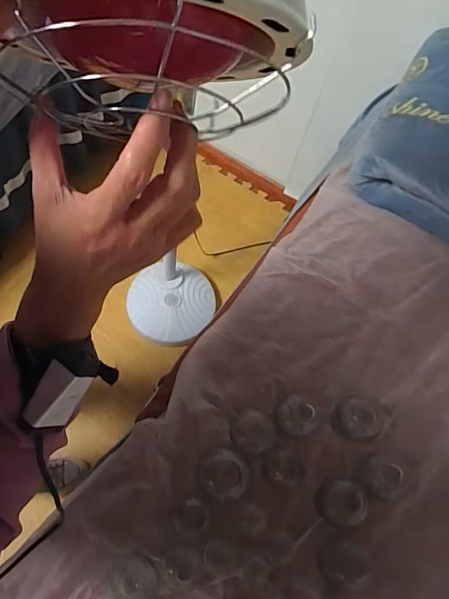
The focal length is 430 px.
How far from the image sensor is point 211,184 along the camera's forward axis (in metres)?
1.64

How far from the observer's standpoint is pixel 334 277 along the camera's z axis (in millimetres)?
832

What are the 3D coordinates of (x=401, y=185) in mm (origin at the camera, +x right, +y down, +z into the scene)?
(310, -200, 859)

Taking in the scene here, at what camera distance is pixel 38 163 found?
265 mm

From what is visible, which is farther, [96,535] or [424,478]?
[424,478]

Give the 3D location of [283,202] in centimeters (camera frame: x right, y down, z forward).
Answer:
(19.1, -33.1, 159.8)

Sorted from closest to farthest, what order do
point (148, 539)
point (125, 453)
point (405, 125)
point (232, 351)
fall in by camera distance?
point (148, 539) → point (125, 453) → point (232, 351) → point (405, 125)

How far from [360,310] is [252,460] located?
0.33 metres

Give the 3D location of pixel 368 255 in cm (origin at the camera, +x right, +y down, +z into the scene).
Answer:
(25.7, -7.6, 86.3)

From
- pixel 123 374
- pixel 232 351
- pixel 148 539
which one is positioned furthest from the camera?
pixel 123 374

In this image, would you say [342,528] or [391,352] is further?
[391,352]

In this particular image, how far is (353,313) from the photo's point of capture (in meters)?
0.80

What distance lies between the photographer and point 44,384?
27.1cm

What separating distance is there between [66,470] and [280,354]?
71.4cm

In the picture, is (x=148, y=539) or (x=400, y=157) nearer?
(x=148, y=539)

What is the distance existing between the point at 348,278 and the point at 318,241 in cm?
9.1

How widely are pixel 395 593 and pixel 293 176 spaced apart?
1.21m

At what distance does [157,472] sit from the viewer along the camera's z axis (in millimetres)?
648

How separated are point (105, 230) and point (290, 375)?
55.0 cm

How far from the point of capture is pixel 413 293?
83.0 cm

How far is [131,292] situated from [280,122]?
680 mm

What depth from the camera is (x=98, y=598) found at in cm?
57.1

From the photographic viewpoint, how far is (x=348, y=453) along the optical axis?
0.71m
